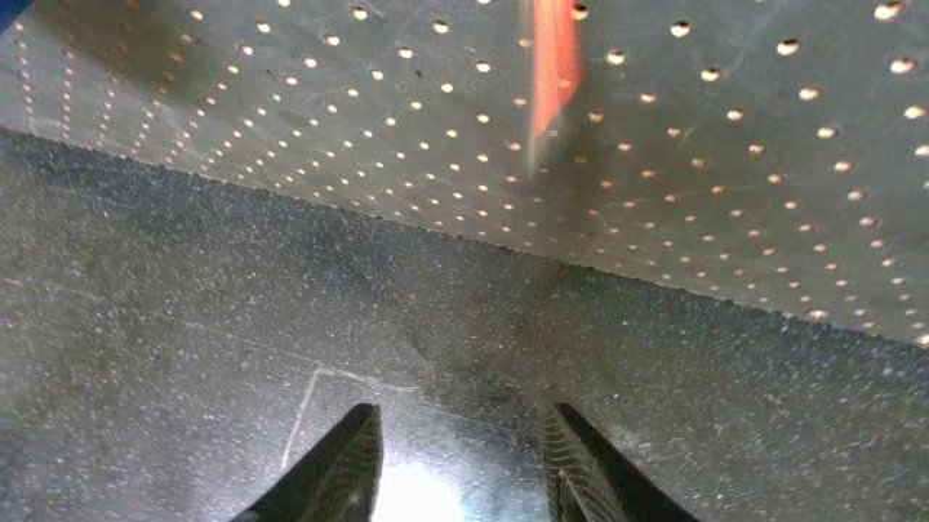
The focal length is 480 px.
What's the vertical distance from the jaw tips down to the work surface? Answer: 0.168 m.
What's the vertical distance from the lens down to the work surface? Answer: 0.271 m.
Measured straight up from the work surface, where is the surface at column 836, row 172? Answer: 0.127 m.
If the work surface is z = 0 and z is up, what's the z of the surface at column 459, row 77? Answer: 0.136 m.
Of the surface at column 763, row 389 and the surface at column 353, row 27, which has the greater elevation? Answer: The surface at column 353, row 27.
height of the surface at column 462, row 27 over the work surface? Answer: 0.157 m.
